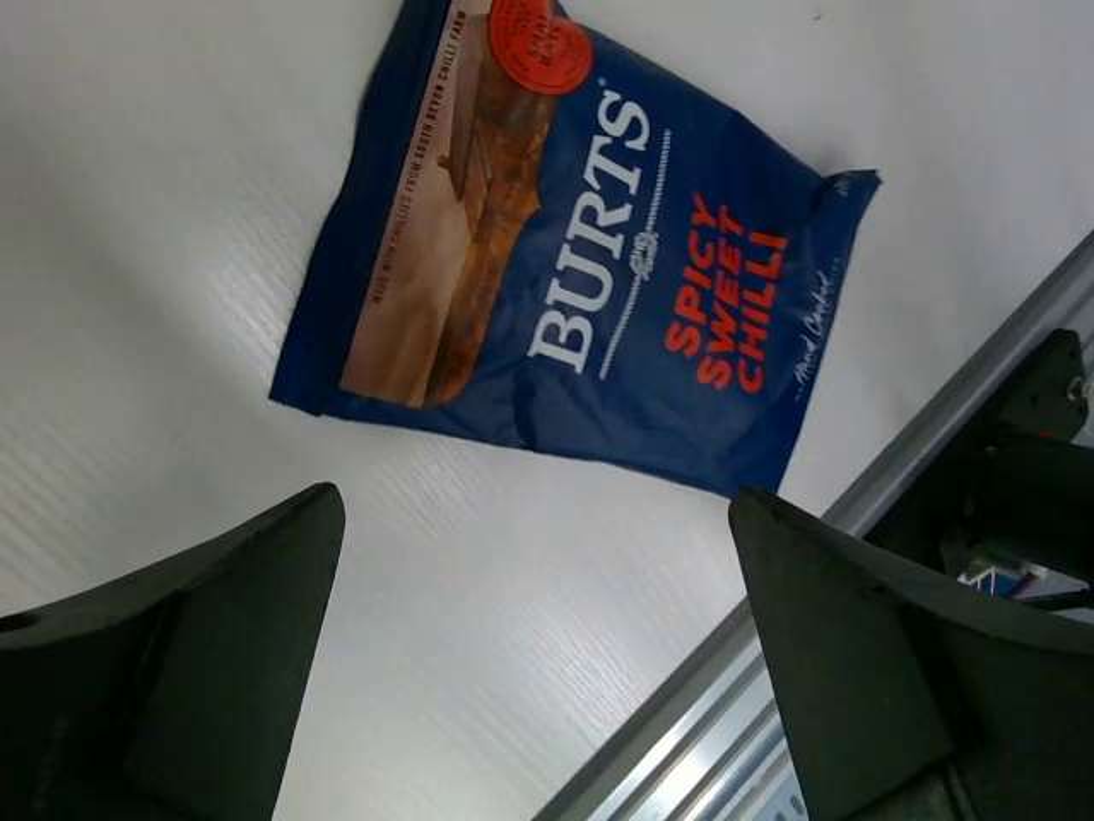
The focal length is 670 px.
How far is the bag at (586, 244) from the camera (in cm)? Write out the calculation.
Actual size ≈ 12.1 cm
Edges: (522, 447), (645, 61)
Apparent size = √((645 − 522)² + (447 − 61)²) = 405 px
Depth = focal length × actual size / apparent size = 670 × 12.1 / 405 = 20.0 cm
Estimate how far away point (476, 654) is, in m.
0.23
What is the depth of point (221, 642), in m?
0.09
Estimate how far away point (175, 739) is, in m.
0.08
